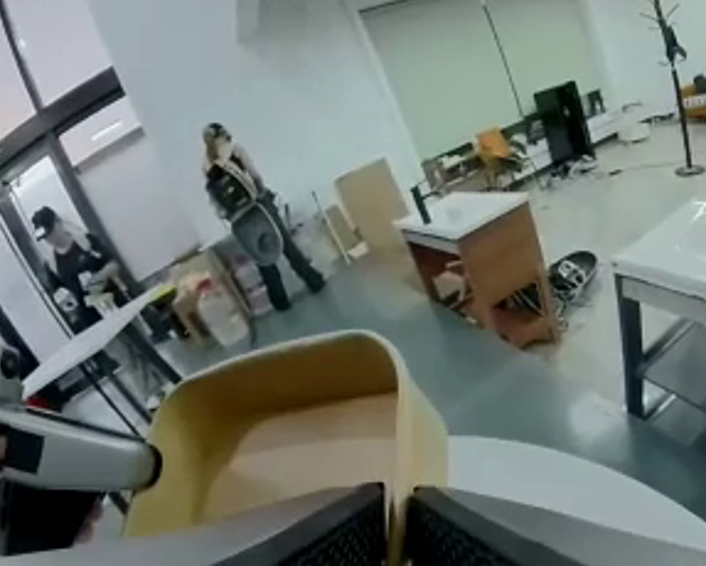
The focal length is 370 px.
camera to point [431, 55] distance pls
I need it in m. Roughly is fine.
Approx. 3.9 m.
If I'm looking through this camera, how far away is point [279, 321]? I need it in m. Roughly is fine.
Approx. 2.9 m.
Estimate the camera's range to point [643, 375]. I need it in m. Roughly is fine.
Approx. 0.8 m.
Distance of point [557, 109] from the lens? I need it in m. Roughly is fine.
Approx. 4.0 m.
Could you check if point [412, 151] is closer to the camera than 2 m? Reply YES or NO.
NO.
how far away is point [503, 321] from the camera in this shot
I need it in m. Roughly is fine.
Approx. 1.8 m.
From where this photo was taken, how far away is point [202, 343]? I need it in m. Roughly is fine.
Approx. 3.2 m.
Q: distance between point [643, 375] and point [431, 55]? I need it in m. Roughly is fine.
Approx. 4.3 m.
